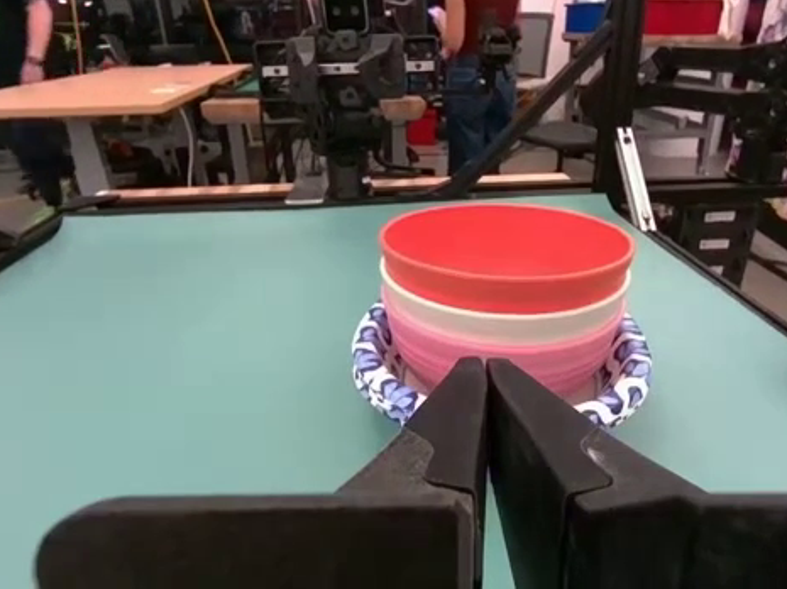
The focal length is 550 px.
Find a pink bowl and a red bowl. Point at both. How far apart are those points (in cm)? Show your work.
Pink bowl: pixel (566, 361), depth ~ 28.8 cm
Red bowl: pixel (489, 258), depth ~ 39.7 cm
Offset across the image ~ 6.7 cm
Depth offset = 39.7 - 28.8 = 10.9 cm
Distance = sqrt(offset across the image**2 + depth offset**2) = sqrt(6.7**2 + 10.9**2) = 12.8 cm
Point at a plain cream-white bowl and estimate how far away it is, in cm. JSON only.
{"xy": [508, 329], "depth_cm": 27.7}
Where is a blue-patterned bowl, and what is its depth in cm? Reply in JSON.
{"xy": [381, 371], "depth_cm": 30.6}
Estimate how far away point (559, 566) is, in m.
0.062
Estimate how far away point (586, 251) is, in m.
0.368
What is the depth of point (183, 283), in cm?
54.2
